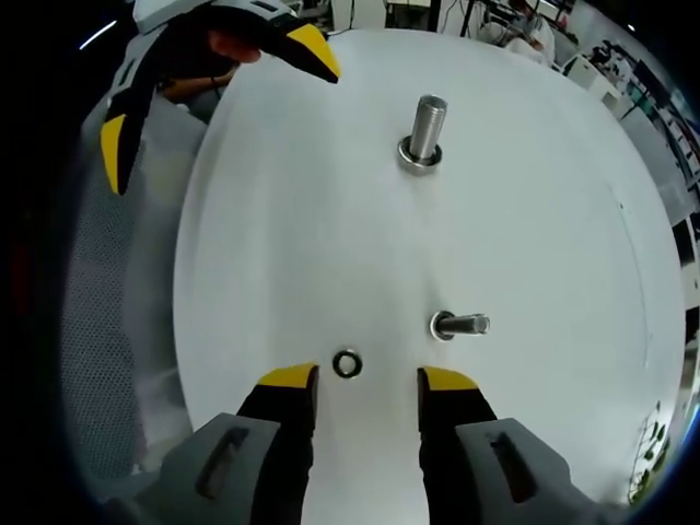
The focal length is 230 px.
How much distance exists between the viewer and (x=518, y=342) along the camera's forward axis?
13.8 cm

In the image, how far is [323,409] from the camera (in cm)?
13.3

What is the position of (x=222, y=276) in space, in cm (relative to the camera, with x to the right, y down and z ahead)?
(-10.7, 0.6, 16.0)

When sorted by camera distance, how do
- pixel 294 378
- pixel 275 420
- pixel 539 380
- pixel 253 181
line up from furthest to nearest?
1. pixel 253 181
2. pixel 539 380
3. pixel 294 378
4. pixel 275 420

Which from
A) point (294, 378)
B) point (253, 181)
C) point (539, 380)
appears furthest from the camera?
point (253, 181)

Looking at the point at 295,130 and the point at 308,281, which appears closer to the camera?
the point at 308,281

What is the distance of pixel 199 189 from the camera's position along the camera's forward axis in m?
0.19

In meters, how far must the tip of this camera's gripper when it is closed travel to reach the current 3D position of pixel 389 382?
0.02

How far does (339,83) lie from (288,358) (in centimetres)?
29.8

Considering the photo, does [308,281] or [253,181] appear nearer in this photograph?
[308,281]

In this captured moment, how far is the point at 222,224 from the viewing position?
0.17 m

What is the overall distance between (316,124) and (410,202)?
12.8 cm

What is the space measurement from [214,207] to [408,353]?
201mm

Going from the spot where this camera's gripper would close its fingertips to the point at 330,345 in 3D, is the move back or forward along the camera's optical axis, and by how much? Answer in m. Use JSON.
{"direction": "forward", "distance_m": 0.019}

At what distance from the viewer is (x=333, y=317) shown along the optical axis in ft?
0.49

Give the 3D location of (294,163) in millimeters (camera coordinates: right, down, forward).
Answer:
(-56, -92, 184)

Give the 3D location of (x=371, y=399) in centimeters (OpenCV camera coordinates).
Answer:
(0.8, 8.6, 13.4)

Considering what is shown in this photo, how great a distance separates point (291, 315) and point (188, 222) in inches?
5.62

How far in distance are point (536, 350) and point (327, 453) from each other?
6.88 inches

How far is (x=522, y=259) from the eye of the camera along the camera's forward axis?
0.507 ft

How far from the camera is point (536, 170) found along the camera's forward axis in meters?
0.18

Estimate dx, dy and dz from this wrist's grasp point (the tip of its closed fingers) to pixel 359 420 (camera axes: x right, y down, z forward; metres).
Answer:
(-0.004, 0.039, 0.005)

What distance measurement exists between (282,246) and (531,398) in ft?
0.76

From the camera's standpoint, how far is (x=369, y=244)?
0.528ft

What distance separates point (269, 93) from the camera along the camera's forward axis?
0.733 ft

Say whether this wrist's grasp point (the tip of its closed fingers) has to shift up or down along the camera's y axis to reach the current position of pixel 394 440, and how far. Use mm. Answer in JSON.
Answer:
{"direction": "down", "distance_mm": 55}
